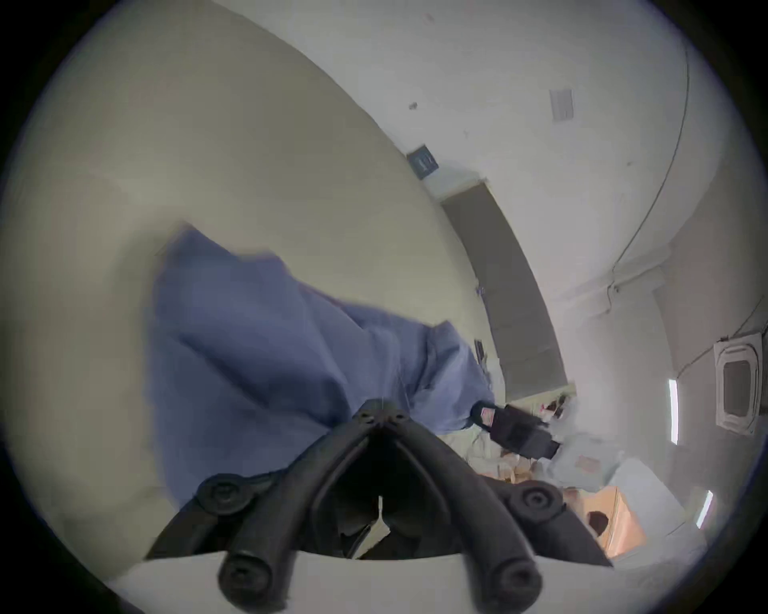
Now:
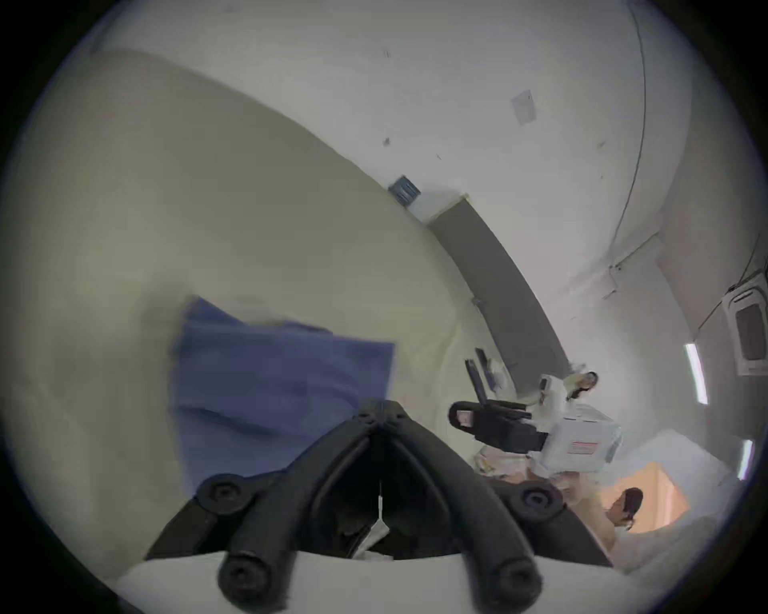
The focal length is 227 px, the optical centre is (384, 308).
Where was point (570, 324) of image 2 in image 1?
[565, 334]
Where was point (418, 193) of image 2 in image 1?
[436, 167]
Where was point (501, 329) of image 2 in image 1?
[500, 324]
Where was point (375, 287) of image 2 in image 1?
[382, 245]
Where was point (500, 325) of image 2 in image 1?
[501, 320]
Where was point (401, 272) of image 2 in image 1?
[411, 238]
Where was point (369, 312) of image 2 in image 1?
[372, 272]
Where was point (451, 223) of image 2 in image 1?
[465, 205]
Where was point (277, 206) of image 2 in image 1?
[280, 126]
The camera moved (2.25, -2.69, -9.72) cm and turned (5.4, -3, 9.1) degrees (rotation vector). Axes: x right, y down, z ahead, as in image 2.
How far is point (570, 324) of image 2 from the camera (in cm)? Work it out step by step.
Same point in image 1: (565, 334)
Lens distortion: too large to triangulate
Depth by eye ≈ 134.5 cm
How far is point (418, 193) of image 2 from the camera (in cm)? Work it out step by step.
Same point in image 1: (436, 167)
Lens distortion: too large to triangulate
Depth by eye ≈ 121.4 cm
